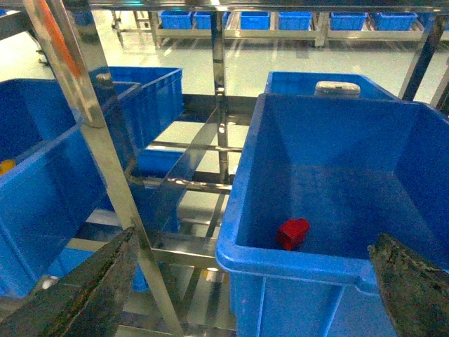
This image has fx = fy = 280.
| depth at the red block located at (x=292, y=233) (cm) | 45 |
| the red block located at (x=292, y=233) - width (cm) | 6 |
